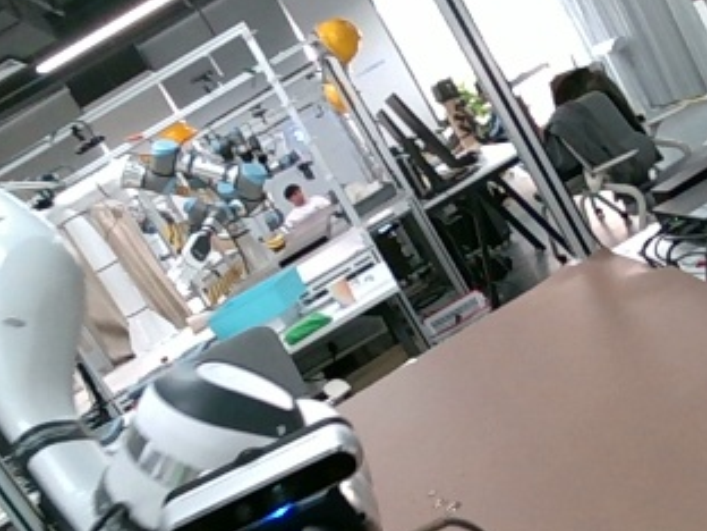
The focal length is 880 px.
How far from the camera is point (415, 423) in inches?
50.94

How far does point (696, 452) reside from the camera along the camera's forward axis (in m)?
0.77

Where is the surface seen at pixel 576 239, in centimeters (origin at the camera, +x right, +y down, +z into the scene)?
(42.2, -4.9, 163.2)

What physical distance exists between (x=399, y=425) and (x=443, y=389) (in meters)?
0.10

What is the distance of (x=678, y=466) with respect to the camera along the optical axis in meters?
0.77

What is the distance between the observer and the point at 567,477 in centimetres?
87.0

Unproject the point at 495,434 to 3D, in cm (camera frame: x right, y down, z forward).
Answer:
(17.9, 21.3, 108.4)

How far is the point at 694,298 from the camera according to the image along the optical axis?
112.2 centimetres

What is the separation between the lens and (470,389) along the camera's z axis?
4.276ft

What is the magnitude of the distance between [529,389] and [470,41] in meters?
0.72

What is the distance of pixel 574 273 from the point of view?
1.57 meters

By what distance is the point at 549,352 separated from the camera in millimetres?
1258

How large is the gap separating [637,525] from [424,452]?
47.1cm

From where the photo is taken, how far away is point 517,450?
3.293 feet

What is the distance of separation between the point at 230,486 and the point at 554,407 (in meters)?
0.78

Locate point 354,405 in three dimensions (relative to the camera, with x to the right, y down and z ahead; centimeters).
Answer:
(0.4, 25.4, 159.0)
